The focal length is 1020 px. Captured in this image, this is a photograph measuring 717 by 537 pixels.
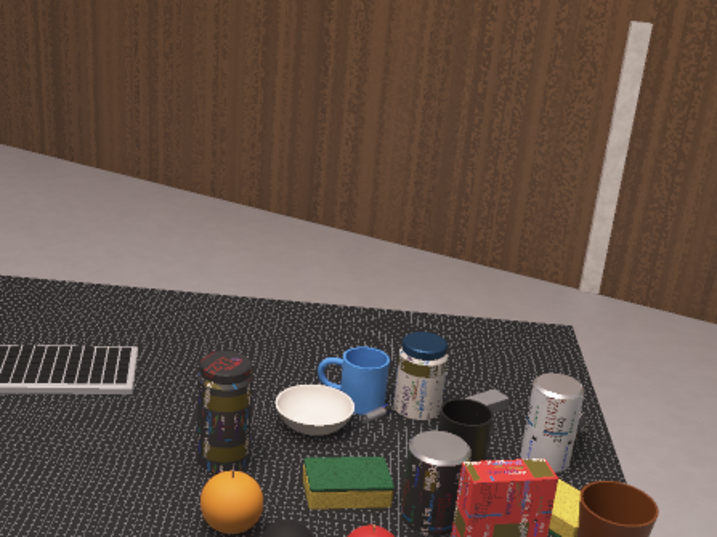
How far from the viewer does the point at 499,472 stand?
106.9 centimetres

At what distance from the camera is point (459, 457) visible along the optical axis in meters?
1.208

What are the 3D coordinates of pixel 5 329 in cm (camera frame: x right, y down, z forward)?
(-57.8, 10.0, 163.5)

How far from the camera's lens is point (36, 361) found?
4.966ft

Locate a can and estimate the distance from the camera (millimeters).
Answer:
[552,420], 1356 millimeters

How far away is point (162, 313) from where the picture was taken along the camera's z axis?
173.7 centimetres

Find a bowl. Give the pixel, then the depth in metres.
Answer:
(315, 409), 1.478 metres

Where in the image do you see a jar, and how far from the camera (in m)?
[223, 412], 1.275 m

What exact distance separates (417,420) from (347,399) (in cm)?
10.9

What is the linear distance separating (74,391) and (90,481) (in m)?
0.221

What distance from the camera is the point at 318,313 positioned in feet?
5.864

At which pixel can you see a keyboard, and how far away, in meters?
(32,369), 1.493 meters

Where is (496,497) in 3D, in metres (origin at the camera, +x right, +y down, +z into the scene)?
(0.141, 0.237, 1.061)

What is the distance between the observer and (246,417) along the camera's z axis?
1.297 meters

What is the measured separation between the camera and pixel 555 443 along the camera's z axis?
4.488 feet

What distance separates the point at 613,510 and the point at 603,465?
0.711 ft

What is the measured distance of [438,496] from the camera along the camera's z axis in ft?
3.978
